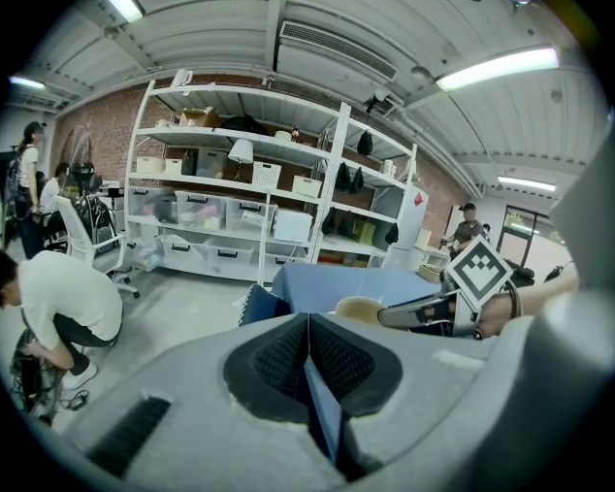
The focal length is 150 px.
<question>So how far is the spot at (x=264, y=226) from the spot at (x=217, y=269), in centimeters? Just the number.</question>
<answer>67.9</answer>
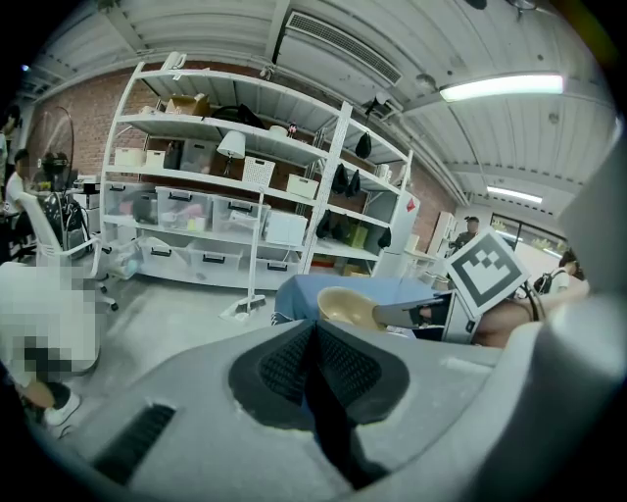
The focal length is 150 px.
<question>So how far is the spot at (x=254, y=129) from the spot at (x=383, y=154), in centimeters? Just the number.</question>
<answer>153.0</answer>
